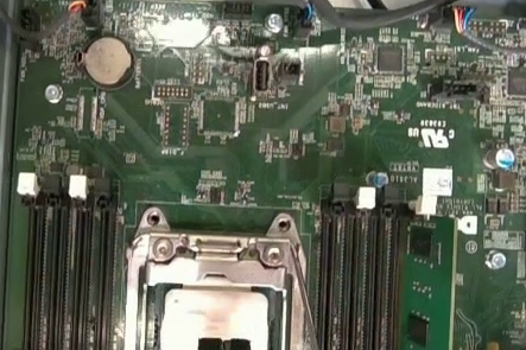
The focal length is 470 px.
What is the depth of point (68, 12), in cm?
18.7
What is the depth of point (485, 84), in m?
0.204
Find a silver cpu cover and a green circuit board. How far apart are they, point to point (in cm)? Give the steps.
Silver cpu cover: pixel (197, 285), depth ≈ 19.5 cm
Green circuit board: pixel (197, 142), depth ≈ 20.4 cm
Offset in the image plane ≈ 6.0 cm
Depth offset = 20.4 − 19.5 = 0.9 cm
Straight-line distance = √(offset in the image plane² + depth offset²) = √(6.0² + 0.9²) = 6.1 cm
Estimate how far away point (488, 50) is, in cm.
20.6
